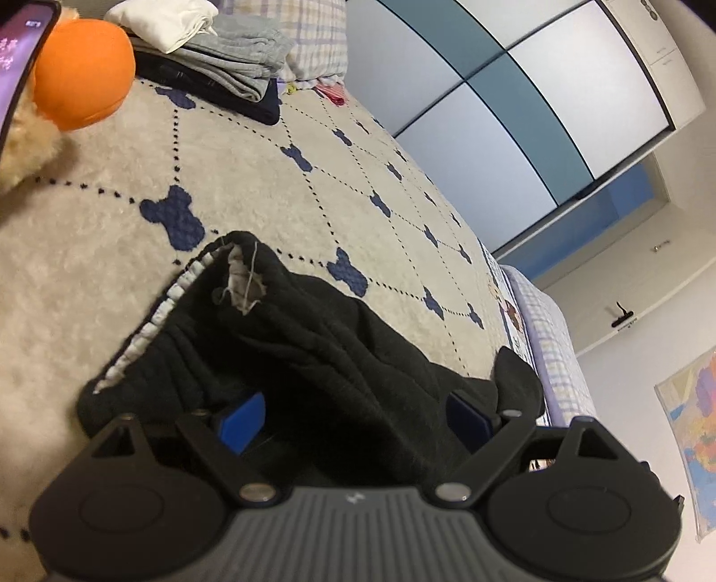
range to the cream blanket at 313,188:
43 cm.
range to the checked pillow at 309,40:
55 cm.
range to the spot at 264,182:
35 cm.
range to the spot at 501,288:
109 cm.
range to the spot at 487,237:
180 cm.
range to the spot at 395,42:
126 cm.
